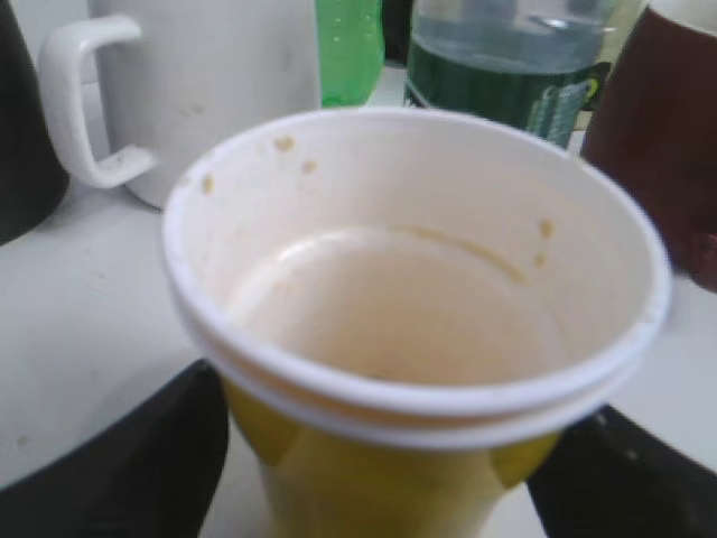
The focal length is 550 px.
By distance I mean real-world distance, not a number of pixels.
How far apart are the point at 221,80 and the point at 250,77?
0.034 ft

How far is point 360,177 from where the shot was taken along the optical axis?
0.11m

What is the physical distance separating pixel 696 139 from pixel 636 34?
0.05 m

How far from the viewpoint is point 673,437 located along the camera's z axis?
152 mm

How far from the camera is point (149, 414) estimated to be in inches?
3.34

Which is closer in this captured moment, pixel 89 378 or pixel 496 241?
pixel 496 241

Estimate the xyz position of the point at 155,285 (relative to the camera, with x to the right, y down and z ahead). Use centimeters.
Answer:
(-6.9, 1.2, 18.8)

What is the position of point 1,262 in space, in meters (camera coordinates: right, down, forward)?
(-0.123, 0.004, 0.191)

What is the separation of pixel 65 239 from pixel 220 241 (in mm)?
138

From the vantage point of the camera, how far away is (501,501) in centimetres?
13.4

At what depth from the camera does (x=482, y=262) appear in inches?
4.34

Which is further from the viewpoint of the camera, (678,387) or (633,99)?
(633,99)

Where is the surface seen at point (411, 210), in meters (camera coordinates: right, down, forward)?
(0.011, -0.008, 0.113)

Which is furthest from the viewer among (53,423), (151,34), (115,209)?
(115,209)

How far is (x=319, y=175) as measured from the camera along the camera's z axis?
105 mm

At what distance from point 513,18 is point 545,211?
7.6 centimetres

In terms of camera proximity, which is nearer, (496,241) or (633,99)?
(496,241)

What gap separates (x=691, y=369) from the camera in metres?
0.17

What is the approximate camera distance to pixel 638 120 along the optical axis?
8.00 inches

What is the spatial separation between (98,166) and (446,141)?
14.1cm

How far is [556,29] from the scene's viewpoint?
15.2 centimetres

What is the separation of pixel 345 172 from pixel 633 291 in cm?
5.4

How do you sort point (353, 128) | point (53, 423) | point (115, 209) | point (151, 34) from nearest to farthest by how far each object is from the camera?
point (353, 128), point (53, 423), point (151, 34), point (115, 209)
